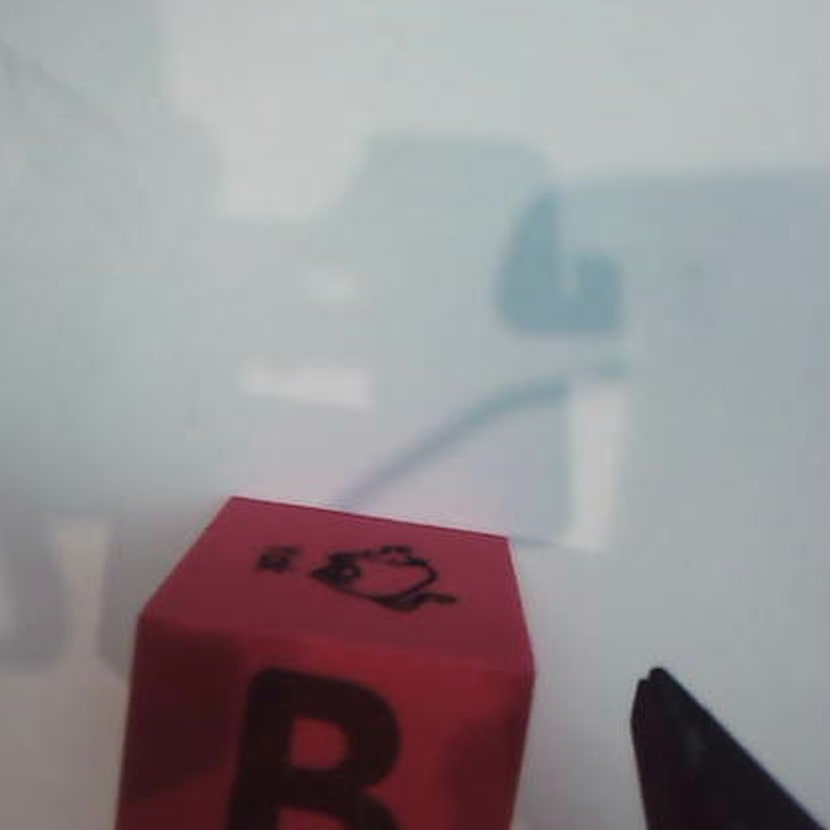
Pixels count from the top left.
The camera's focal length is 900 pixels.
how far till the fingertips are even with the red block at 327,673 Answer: approximately 9 millimeters
